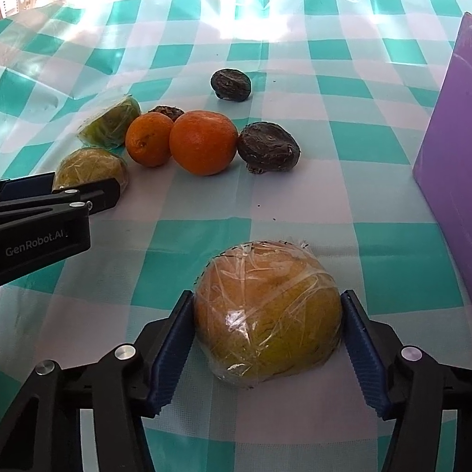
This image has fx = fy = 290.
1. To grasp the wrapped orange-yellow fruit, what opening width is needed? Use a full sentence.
The wrapped orange-yellow fruit is approximately 55 mm in width.
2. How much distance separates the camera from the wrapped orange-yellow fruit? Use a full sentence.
The z-distance from the camera to the wrapped orange-yellow fruit is 91 mm.
